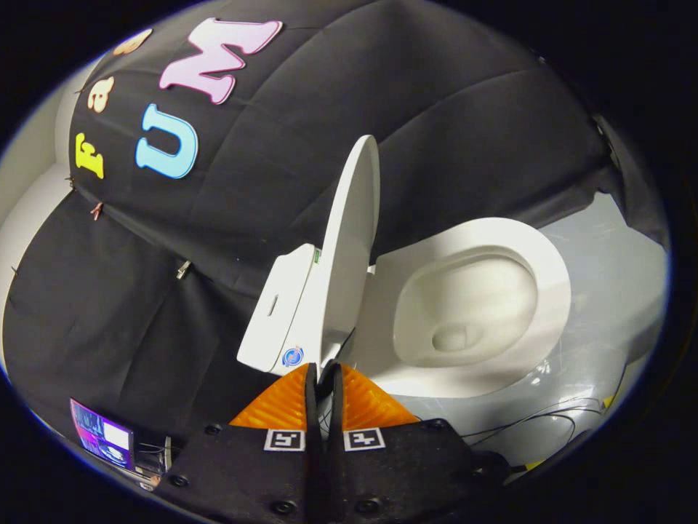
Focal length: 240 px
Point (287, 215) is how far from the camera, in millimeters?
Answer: 852 mm
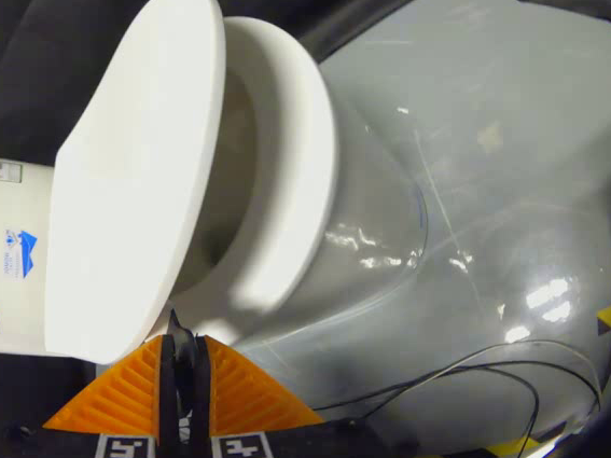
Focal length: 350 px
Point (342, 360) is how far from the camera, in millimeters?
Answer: 624 mm
